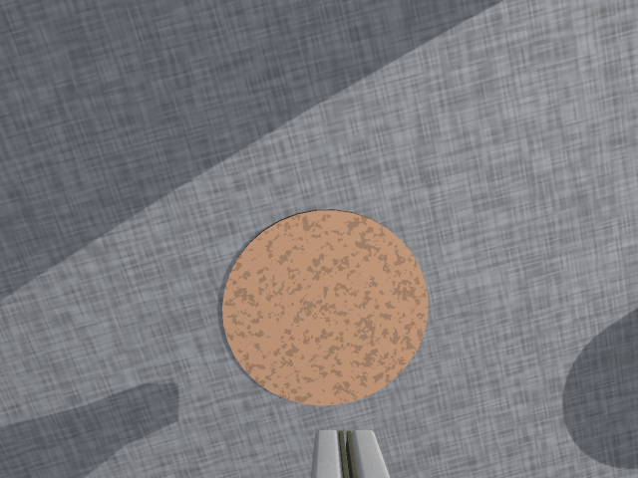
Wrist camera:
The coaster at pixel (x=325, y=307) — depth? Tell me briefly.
Looks like 8.6 inches.

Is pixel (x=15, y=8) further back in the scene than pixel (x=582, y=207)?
Nope

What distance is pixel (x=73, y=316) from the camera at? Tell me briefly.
Depth: 8.6 inches.

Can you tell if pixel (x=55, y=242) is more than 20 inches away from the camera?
Nope

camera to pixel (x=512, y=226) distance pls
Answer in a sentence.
Pixel (x=512, y=226) sits about 8.7 inches away.

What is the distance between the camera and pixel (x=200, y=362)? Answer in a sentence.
It's roughly 8.9 inches from the lens.

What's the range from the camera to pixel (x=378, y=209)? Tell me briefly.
About 8.5 inches from the camera.

